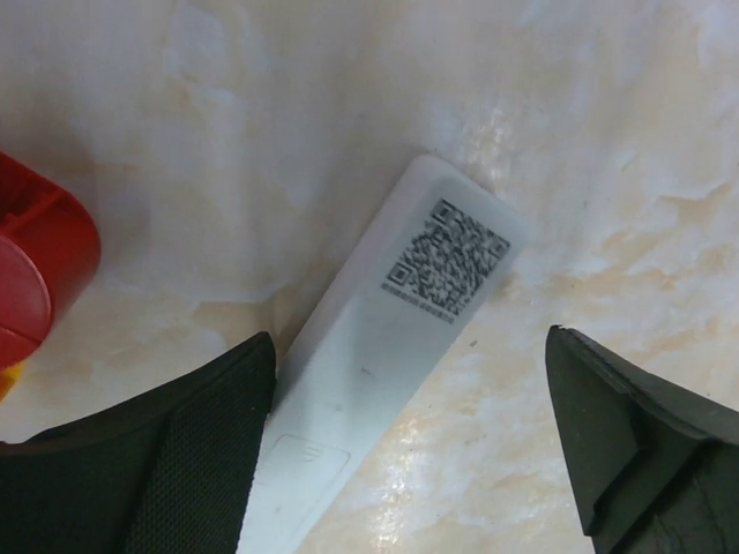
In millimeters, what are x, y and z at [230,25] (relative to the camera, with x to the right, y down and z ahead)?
(-32, -59, 120)

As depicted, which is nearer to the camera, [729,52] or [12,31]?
[12,31]

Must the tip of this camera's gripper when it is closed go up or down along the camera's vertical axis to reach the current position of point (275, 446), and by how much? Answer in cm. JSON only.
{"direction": "down", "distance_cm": 3.0}

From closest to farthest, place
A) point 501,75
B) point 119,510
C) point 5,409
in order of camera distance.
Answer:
point 119,510
point 501,75
point 5,409

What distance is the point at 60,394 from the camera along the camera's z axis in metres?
0.15

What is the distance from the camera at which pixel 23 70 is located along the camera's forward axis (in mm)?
119

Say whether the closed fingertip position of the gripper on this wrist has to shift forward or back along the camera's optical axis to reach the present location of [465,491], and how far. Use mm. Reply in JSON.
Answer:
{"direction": "forward", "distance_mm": 52}

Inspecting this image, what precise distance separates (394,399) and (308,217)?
0.06 meters

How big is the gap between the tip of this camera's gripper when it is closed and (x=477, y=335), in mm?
30

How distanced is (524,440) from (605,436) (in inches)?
3.74

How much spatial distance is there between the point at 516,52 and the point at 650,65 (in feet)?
0.14

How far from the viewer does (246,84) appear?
126 mm

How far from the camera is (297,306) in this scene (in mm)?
154

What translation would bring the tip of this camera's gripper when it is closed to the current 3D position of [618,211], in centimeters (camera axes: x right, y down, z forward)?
(6.7, -4.1, 0.7)

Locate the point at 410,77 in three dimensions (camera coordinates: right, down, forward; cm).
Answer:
(1.1, -5.2, 13.0)

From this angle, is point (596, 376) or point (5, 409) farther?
point (5, 409)

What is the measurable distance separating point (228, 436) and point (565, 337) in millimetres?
97

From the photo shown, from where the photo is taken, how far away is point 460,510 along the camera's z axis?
20.5 cm

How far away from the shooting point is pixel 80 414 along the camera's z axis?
15.9cm

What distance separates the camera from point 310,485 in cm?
15.7

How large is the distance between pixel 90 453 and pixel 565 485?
200 mm

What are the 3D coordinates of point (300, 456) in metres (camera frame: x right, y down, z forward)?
(-0.020, 0.054, 0.152)

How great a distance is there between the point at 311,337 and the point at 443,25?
90mm

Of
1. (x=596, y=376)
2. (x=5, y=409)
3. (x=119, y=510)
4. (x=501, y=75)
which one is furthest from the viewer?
(x=5, y=409)

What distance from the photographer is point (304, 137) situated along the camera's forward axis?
0.13m

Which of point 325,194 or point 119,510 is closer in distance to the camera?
point 119,510

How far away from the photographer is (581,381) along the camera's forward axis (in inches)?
4.71
